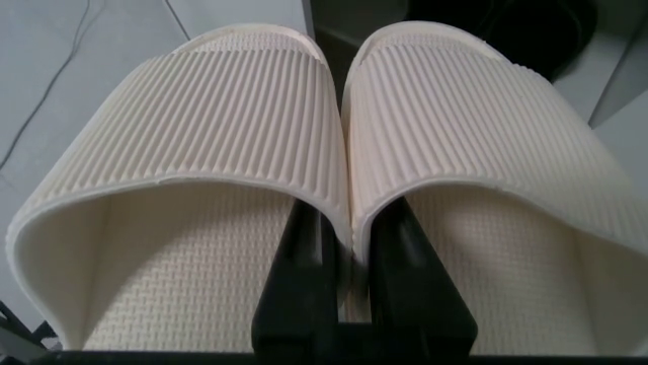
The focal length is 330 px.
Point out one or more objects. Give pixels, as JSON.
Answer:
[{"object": "white slippers", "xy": [203, 132]}]

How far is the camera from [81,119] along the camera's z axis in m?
0.845
